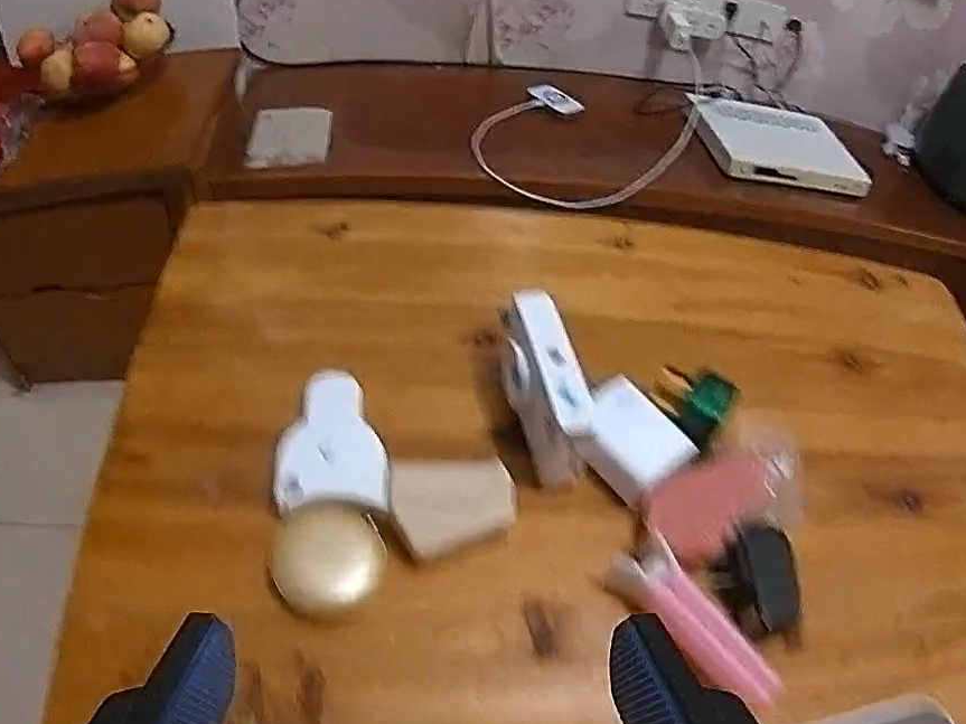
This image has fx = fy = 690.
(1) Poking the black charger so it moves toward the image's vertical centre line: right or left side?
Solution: right
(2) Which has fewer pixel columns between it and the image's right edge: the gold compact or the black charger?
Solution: the black charger
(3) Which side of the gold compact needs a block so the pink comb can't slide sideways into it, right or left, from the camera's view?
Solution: right
